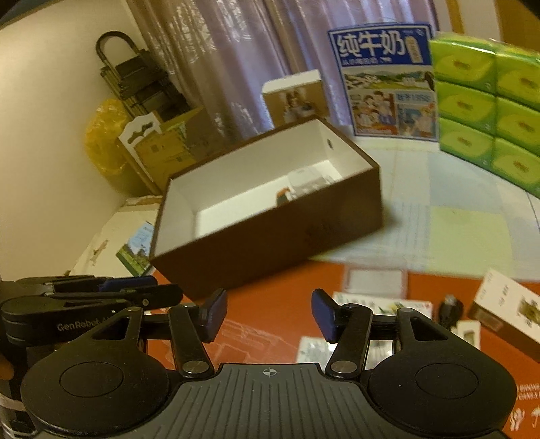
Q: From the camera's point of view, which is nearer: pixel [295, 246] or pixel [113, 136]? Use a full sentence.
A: Comparing pixel [295, 246] with pixel [113, 136], the nearer to the camera is pixel [295, 246].
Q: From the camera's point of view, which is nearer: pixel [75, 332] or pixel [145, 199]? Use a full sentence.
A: Comparing pixel [75, 332] with pixel [145, 199], the nearer to the camera is pixel [75, 332].
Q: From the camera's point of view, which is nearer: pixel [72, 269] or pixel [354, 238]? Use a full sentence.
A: Comparing pixel [72, 269] with pixel [354, 238], the nearer to the camera is pixel [354, 238].
